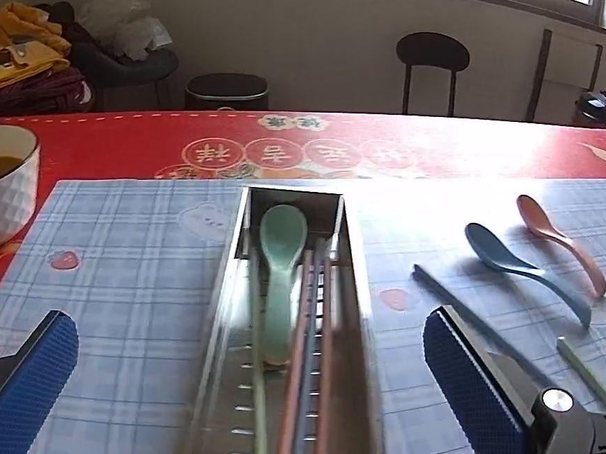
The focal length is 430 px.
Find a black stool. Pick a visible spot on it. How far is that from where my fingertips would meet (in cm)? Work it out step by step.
Where the fingertips would meet: pixel (246, 300), depth ≈ 13.1 cm
Black stool: pixel (214, 90), depth ≈ 116.5 cm
Forward = object depth - fingertip depth = 116.5 - 13.1 = 103.4 cm
Right of the fingertips ≈ -9.2 cm
Down from the fingertips ≈ -30.4 cm
Distance = √(forward² + right² + down²) = √(103.4² + (-9.2)² + (-30.4)²) = 108.2 cm
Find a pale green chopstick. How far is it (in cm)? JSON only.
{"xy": [564, 346], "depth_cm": 24.3}
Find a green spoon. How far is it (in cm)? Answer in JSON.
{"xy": [284, 229], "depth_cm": 34.4}
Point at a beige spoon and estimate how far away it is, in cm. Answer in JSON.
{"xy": [536, 219], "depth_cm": 37.5}
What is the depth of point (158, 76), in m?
1.067
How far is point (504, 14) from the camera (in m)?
1.241
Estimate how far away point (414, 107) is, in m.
1.352
